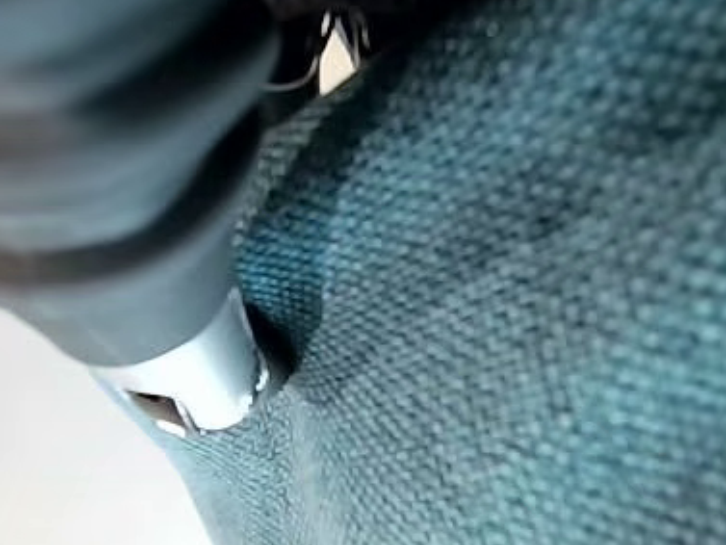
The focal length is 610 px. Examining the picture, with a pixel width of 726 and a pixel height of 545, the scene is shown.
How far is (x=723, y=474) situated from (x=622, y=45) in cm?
4.8

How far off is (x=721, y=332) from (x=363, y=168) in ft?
0.15

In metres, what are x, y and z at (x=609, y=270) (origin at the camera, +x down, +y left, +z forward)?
(0.000, -0.028, 0.076)

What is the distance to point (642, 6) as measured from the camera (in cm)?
7.1

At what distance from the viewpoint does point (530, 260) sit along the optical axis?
3.14 inches

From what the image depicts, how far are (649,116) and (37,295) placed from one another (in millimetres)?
67

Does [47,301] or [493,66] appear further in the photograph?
[493,66]

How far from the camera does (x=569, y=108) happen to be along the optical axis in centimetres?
7.6

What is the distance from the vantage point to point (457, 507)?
86 millimetres

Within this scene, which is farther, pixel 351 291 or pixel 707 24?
pixel 351 291

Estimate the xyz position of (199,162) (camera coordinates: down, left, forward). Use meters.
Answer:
(-0.011, 0.016, 0.059)

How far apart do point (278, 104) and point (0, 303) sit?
72mm

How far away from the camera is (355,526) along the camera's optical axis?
0.10 metres

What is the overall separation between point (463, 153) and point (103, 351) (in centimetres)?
5.1

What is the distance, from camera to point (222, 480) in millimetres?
125

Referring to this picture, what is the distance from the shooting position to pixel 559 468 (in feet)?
0.26

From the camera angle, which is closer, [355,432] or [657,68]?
[657,68]

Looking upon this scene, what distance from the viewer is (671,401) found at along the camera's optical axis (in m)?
0.07

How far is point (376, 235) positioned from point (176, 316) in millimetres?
31

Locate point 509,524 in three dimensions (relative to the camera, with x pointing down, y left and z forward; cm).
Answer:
(3.4, -1.9, 8.3)

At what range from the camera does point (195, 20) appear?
0.06 metres
